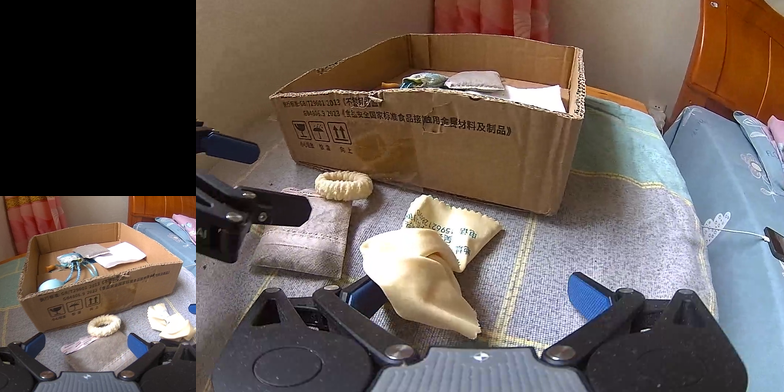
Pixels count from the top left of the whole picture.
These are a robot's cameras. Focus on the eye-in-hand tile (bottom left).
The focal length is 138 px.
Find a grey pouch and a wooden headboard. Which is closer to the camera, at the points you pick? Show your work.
Grey pouch: at (92, 251), depth ≈ 29.1 cm
Wooden headboard: at (171, 198), depth ≈ 83.6 cm
Compare the depths: 29.1 < 83.6
Closer: grey pouch
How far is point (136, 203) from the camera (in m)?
0.85
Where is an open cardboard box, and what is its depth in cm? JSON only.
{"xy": [125, 292], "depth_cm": 18.6}
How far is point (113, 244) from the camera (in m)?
0.37
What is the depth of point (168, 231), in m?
0.84
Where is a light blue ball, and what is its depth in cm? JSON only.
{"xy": [50, 285], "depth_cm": 18.4}
